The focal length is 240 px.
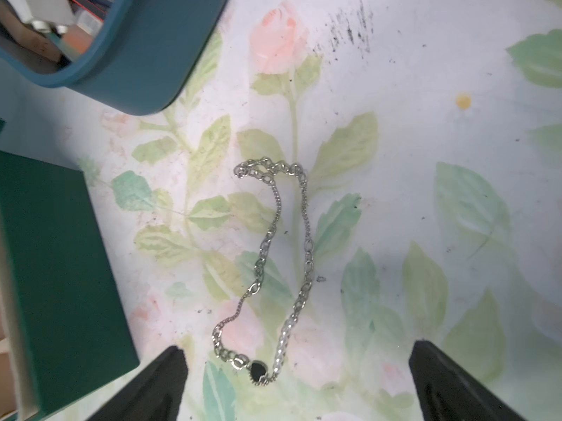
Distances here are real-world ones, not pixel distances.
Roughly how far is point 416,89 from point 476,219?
0.076 meters

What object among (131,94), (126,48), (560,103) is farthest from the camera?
(131,94)

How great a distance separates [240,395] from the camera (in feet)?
0.506

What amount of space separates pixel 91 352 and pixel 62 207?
4.24 inches

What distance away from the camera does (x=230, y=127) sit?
17.8cm

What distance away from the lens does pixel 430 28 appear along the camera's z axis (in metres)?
0.137

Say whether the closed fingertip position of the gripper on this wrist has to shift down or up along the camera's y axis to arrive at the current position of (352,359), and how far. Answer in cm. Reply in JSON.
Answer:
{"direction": "down", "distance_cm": 2.8}

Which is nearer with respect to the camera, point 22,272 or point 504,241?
point 504,241

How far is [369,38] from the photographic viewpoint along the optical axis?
0.488ft

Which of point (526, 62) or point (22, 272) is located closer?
point (526, 62)

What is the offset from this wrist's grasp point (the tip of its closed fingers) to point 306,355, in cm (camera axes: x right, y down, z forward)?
(1.1, 3.0, 4.9)

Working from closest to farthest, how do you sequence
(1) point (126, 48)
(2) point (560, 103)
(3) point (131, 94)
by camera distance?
(2) point (560, 103) < (1) point (126, 48) < (3) point (131, 94)

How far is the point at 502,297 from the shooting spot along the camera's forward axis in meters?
0.113

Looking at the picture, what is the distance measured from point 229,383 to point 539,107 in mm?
235

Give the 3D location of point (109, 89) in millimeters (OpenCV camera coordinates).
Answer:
(-114, -75, 167)

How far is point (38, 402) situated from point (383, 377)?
0.629 ft

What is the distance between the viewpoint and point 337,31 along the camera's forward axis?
0.156 meters

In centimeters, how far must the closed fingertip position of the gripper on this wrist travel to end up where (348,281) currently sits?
5.9

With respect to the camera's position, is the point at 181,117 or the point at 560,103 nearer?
the point at 560,103

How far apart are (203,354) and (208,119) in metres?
0.160

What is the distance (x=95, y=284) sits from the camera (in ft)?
0.614

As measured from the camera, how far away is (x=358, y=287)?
0.136 meters

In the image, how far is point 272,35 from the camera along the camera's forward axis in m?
0.172

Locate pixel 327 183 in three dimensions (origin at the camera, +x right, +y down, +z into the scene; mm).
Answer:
(30, -15, 149)

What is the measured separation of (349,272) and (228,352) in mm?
97

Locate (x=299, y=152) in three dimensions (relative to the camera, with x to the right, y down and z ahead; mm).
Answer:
(13, -35, 157)

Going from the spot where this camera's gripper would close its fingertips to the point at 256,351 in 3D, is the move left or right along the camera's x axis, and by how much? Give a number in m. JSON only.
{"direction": "left", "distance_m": 0.021}
